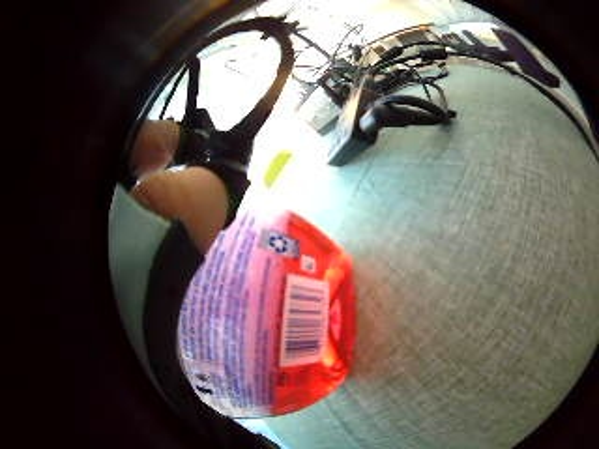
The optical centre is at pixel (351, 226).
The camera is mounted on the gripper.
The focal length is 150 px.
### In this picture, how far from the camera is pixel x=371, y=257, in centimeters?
8.5

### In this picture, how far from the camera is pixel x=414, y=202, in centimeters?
7.9

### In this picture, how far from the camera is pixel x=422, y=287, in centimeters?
5.8

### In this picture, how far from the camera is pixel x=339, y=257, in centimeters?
8.5

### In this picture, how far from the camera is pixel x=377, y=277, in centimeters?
7.6

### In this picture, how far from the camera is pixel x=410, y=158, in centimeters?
9.3

